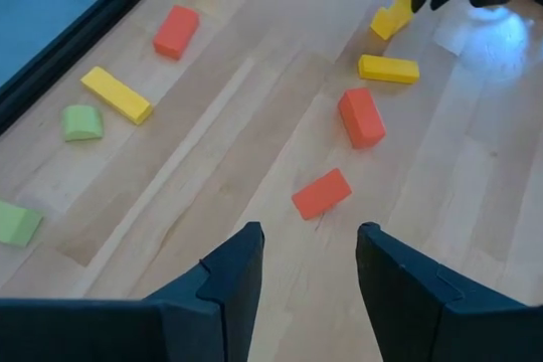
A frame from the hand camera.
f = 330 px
Horizontal side of the yellow block at [99, 80] where the fingertips appear: right
Moving the light green block at [7, 224] over to the yellow block at [99, 80] requires a horizontal shift in the frame to the right.
Toward the light green block at [7, 224], the yellow block at [99, 80] must move in the image in this vertical direction: down.
